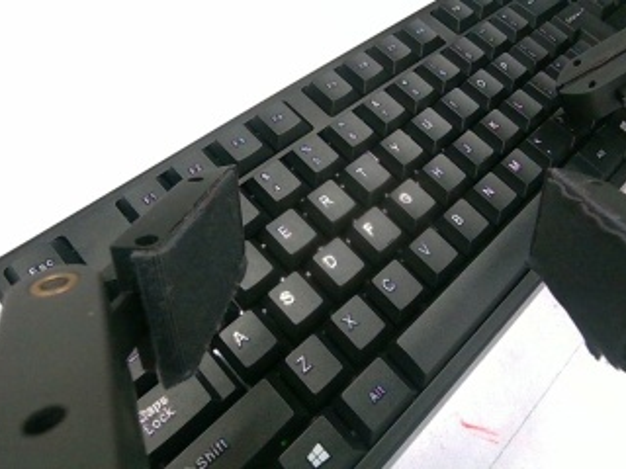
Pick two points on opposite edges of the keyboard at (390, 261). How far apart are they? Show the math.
True size ~ 13.1 cm
Edges: (287, 88), (459, 376)
Size in the image = sqrt((459 - 287)**2 + (376 - 88)**2) = 335 px
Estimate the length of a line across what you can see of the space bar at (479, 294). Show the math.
True size ~ 1.6 cm
Edges: (459, 276), (494, 307)
Size in the image = sqrt((494 - 459)**2 + (307 - 276)**2) = 47 px
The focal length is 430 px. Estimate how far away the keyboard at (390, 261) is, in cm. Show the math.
Depth = focal length * true size / size in the image = 430 * 13.1 / 335 = 16.8 cm
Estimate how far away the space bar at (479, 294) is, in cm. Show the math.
Depth = focal length * true size / size in the image = 430 * 1.6 / 47 = 14.6 cm
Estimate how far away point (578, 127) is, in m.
0.186
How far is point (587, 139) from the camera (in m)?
0.190
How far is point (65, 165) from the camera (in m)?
0.168
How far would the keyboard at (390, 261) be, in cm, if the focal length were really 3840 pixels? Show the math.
Depth = focal length * true size / size in the image = 3840 * 13.1 / 335 = 150.2 cm
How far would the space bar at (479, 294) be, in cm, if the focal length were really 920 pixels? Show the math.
Depth = focal length * true size / size in the image = 920 * 1.6 / 47 = 31.3 cm
